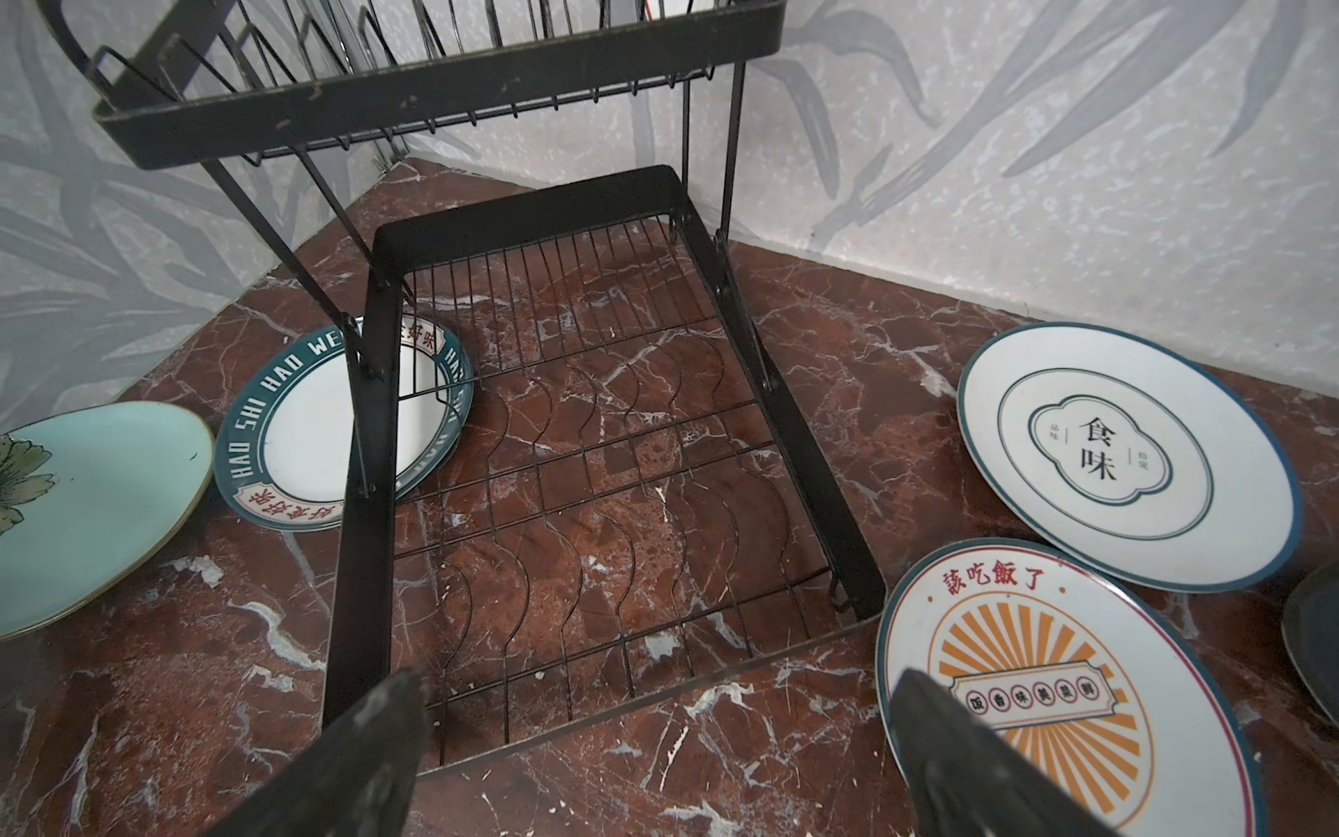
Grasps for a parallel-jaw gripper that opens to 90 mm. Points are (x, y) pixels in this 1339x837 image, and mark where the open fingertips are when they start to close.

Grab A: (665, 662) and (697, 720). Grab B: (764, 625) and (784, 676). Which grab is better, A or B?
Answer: A

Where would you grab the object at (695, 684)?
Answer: [[654, 673], [667, 726]]

